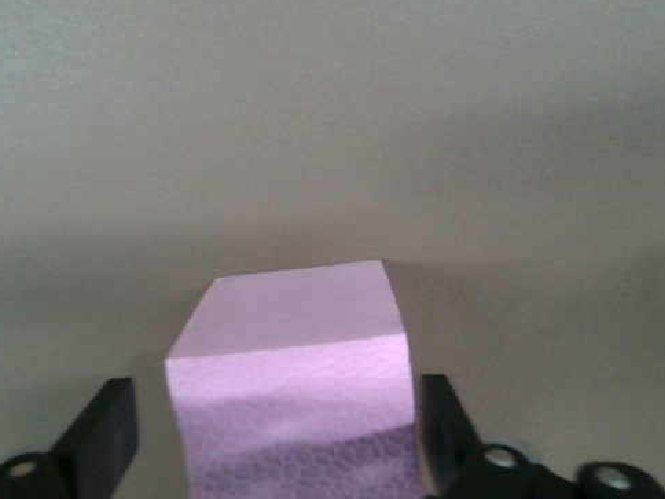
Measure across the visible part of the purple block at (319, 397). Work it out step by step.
Physical span: about 5.5 cm
Edge pixels: (176, 413), (411, 387)
Apparent span = sqrt((411 - 176)^2 + (413 - 387)^2) = 236 px
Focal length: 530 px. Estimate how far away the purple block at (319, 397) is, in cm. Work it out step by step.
Depth = focal length * physical span / apparent span = 530 * 5.5 / 236 = 12.4 cm
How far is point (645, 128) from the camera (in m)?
0.17
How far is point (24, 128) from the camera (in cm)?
17.3
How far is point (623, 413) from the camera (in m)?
0.19
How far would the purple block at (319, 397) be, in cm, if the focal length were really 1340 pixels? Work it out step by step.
Depth = focal length * physical span / apparent span = 1340 * 5.5 / 236 = 31.2 cm
